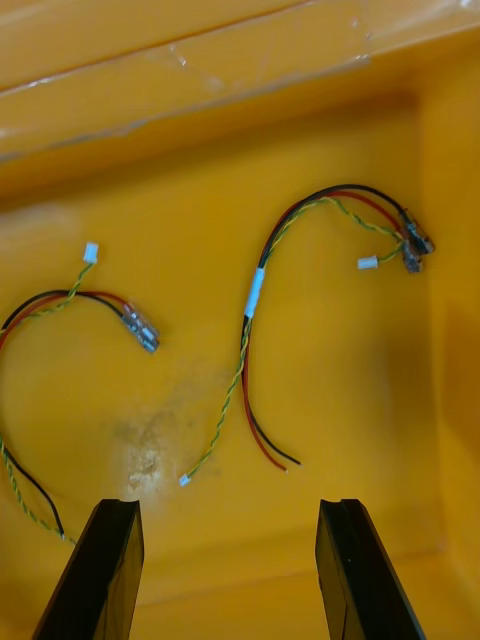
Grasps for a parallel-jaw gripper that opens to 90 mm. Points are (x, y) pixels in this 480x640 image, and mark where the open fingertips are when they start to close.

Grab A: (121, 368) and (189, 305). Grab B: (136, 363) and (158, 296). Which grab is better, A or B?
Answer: A

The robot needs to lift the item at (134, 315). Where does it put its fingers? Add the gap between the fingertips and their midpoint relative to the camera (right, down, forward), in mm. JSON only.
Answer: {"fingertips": [[120, 354], [175, 307]], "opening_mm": 37, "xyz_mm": [-41, 6, 191]}

